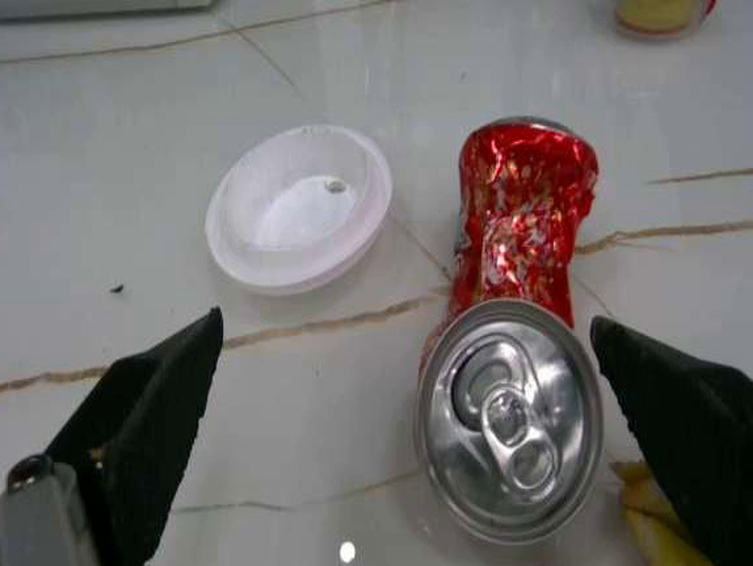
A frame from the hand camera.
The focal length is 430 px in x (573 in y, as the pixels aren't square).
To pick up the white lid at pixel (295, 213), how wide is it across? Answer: 0.093 m
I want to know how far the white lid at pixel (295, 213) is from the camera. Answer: 0.228 m
